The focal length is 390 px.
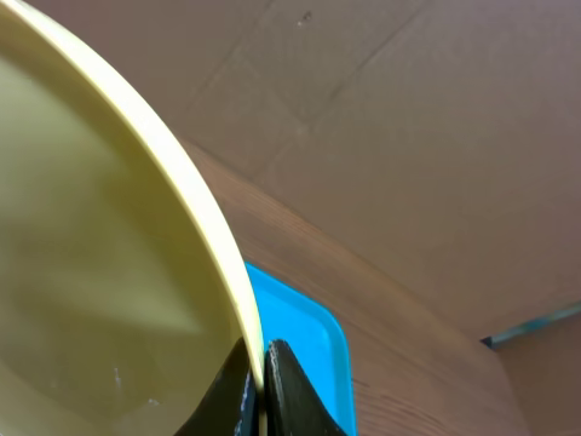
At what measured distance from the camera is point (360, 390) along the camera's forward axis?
51.5 centimetres

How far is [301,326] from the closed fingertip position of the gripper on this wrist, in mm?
423

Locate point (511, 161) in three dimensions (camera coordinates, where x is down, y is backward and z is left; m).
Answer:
(-0.086, -0.619, -0.334)

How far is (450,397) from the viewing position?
0.663m

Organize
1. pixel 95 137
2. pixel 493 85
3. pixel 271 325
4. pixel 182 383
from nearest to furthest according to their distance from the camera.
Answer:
1. pixel 95 137
2. pixel 182 383
3. pixel 271 325
4. pixel 493 85

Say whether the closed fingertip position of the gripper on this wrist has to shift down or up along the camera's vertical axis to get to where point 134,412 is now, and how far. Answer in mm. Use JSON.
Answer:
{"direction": "down", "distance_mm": 32}

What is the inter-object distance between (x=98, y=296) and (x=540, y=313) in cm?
94.6

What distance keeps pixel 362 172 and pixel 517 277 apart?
398 millimetres

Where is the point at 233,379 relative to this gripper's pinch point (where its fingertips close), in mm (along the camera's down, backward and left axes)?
(-5, 25, 3)

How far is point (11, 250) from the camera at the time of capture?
122 millimetres

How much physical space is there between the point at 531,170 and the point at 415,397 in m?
0.388

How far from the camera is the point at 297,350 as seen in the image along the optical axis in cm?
47.4

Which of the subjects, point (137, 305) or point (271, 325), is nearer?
point (137, 305)

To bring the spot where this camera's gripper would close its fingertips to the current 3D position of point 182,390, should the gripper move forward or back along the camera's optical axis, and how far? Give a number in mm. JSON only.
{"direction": "forward", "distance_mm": 22}

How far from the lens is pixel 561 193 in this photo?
2.156 ft

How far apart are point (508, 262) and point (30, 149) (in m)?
0.811

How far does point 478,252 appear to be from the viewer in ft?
2.424

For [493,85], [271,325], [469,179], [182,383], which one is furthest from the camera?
[469,179]

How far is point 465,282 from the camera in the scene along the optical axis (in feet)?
2.594

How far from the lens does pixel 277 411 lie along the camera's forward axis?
0.203 feet

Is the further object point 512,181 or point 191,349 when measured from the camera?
point 512,181

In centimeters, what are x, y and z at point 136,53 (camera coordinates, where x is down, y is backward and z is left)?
(-22.0, -50.8, 20.7)

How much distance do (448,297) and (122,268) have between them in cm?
81.0

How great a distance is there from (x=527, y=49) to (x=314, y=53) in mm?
268

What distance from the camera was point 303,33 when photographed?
19.67 inches

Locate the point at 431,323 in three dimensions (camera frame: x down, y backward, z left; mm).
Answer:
(205, -782, -271)

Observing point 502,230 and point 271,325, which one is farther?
point 502,230
